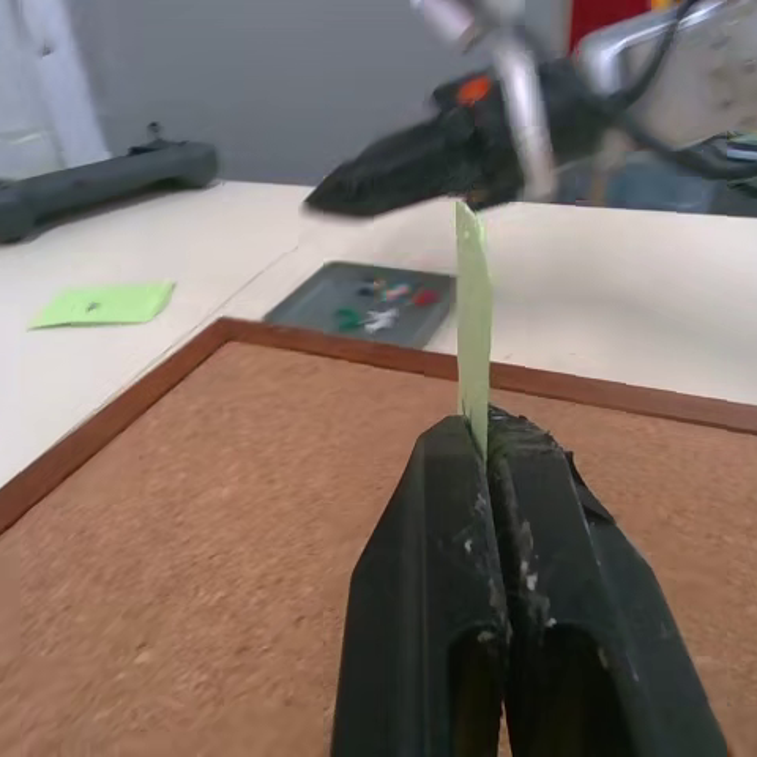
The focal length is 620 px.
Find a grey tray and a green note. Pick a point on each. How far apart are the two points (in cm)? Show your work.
Grey tray: at (331, 287), depth ≈ 38.2 cm
Green note: at (131, 303), depth ≈ 39.3 cm
Difference in the image plane ≈ 13.0 cm
Depth difference = 39.3 - 38.2 = 1.1 cm
Straight-line distance = sqrt(difference in the image plane^2 + depth difference^2) = sqrt(13.0^2 + 1.1^2) = 13.0 cm
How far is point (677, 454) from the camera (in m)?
0.236
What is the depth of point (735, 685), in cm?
16.0
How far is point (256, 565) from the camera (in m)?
0.198
